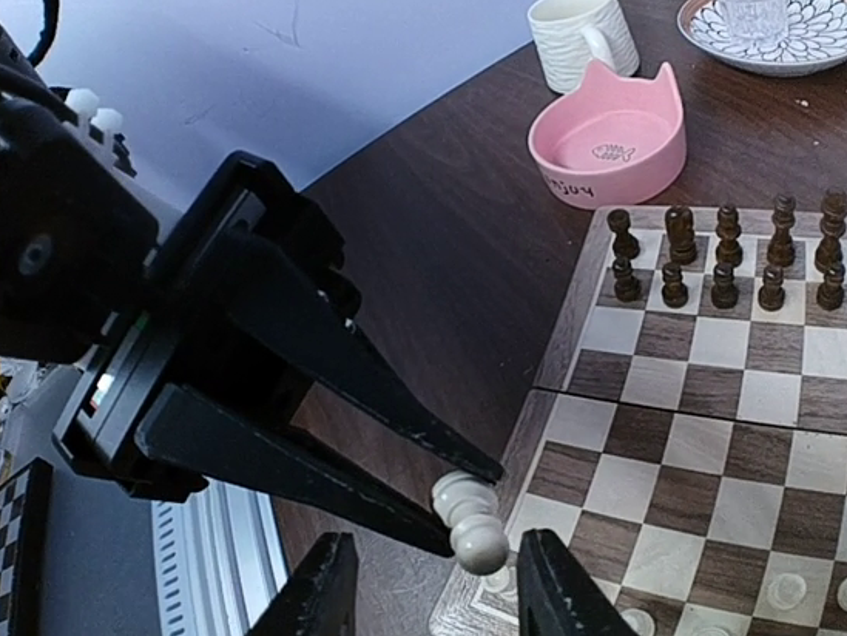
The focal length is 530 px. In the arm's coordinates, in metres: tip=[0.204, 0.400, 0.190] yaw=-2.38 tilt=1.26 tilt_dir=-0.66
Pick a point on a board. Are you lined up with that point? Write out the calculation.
Board: pixel (707, 451)
Going straight down, the gripper lands at: (457, 568)
Offset right in the image ~ 0.070 m
Offset up in the image ~ 0.067 m
Image right, in the arm's axes = (cos(yaw), sin(yaw)) = (cos(-2.38), sin(-2.38)) = (-0.724, -0.690)
Image up, in the arm's axes = (-sin(yaw), cos(yaw)) = (0.690, -0.724)
Move = offset right * image right + offset up * image up = 0.070 * (-0.724, -0.690) + 0.067 * (0.690, -0.724) = (-0.004, -0.097) m
Goal = tip + move = (0.204, 0.400) + (-0.004, -0.097) = (0.200, 0.303) m
Length of the move = sqrt((-0.004)**2 + (-0.097)**2) = 0.097 m
Lined up (within 0.02 m)? 0.097 >= 0.02, so no
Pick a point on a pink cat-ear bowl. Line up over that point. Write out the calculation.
Pink cat-ear bowl: pixel (608, 145)
Going straight down, the gripper lands at: (457, 568)
Offset right in the image ~ 0.091 m
Offset up in the image ~ 0.340 m
Image right, in the arm's axes = (cos(yaw), sin(yaw)) = (cos(-2.38), sin(-2.38)) = (-0.724, -0.690)
Image up, in the arm's axes = (-sin(yaw), cos(yaw)) = (0.690, -0.724)
Move = offset right * image right + offset up * image up = 0.091 * (-0.724, -0.690) + 0.340 * (0.690, -0.724) = (0.169, -0.309) m
Goal = tip + move = (0.204, 0.400) + (0.169, -0.309) = (0.373, 0.091) m
Length of the move = sqrt(0.169**2 + (-0.309)**2) = 0.352 m
Lined up to begin with (within 0.02 m)? 0.352 >= 0.02, so no
